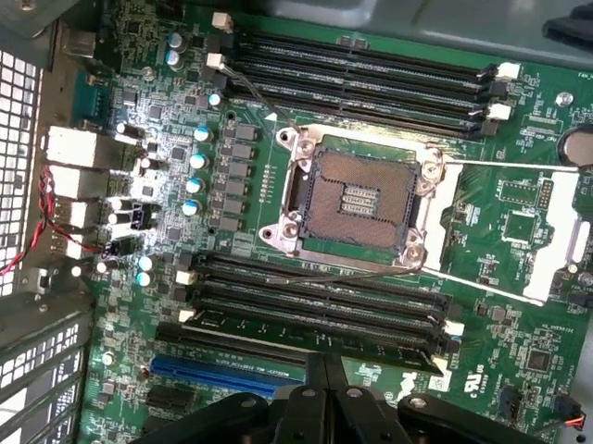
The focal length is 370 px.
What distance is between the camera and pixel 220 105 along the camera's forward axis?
20.3 cm

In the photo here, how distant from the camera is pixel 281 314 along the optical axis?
0.711ft

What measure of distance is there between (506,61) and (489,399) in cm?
19.3

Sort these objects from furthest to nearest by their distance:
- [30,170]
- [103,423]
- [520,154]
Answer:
[103,423]
[520,154]
[30,170]

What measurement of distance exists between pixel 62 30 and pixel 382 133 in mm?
173

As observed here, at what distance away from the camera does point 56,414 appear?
205 millimetres

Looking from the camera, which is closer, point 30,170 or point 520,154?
point 30,170

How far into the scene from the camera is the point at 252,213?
211mm

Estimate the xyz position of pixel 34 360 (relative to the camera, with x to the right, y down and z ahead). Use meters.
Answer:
(-0.127, 0.065, 0.176)

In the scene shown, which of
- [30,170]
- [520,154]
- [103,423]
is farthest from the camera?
[103,423]

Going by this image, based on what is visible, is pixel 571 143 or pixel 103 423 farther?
pixel 103 423

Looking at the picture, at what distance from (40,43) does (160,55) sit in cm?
5.8

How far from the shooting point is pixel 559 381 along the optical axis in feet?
0.695

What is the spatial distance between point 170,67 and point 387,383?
225 mm

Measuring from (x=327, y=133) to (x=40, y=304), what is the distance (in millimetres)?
185

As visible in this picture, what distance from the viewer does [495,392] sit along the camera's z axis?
21.4 cm

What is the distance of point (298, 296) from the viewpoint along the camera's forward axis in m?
0.212

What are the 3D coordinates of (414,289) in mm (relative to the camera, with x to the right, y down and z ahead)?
(69, 37, 210)

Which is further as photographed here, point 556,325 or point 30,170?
point 556,325

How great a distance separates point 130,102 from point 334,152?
0.121 m

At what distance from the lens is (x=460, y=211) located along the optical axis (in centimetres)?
20.7

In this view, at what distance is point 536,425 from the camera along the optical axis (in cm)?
21.4

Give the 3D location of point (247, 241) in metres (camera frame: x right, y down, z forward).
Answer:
(-0.028, 0.009, 0.213)
